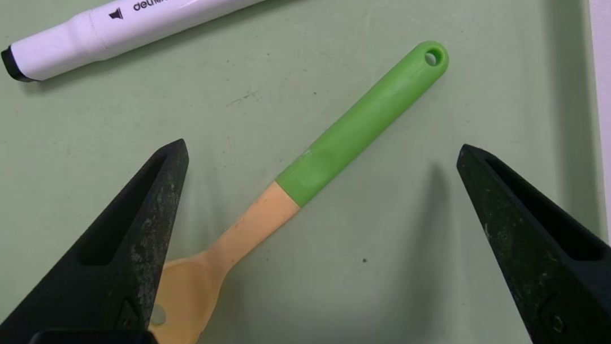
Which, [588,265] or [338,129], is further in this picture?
[338,129]

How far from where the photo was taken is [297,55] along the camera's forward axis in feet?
0.454

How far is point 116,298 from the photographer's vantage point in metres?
0.070

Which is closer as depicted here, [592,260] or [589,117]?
[592,260]

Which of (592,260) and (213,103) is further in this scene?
(213,103)

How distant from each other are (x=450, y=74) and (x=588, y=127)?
55 millimetres

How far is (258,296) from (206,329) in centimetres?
2.6

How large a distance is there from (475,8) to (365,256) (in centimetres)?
10.3

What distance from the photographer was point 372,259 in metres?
0.146

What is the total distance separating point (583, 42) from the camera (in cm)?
13.5

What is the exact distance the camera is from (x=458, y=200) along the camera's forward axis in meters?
0.143

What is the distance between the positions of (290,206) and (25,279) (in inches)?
4.67

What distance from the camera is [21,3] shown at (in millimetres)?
138

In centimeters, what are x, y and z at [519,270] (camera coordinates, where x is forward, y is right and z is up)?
(9.1, 5.3, -2.4)

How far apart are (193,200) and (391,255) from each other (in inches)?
3.23

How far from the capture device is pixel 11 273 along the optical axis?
150mm

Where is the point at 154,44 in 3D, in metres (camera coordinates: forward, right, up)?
(0.139, -0.059, 0.049)

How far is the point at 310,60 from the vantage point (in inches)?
5.45

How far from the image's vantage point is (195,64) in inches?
5.48

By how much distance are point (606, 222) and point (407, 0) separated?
114 mm

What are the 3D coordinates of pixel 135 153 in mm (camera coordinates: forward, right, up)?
(143, -68, 7)
